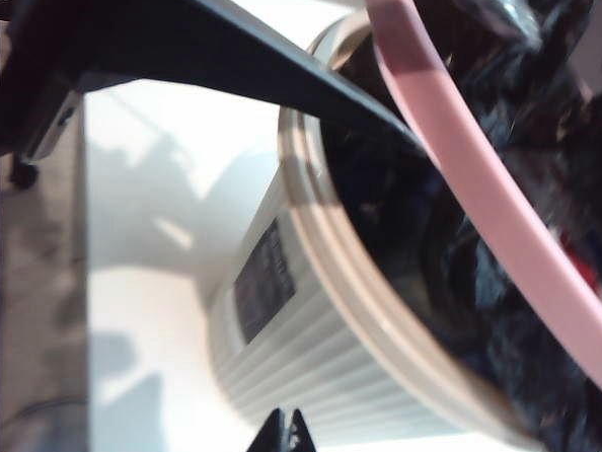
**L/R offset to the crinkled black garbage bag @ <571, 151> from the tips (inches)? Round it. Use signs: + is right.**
5

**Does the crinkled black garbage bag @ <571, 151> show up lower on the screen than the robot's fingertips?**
no

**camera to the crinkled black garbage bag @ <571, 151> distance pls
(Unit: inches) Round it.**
9

